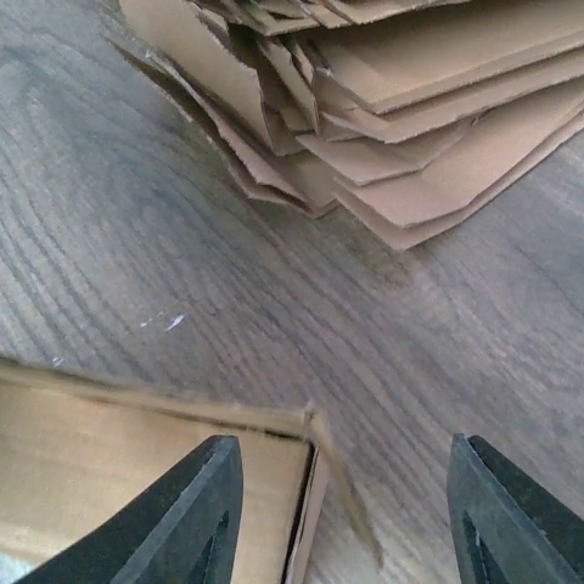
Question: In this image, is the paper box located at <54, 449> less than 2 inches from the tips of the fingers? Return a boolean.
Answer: False

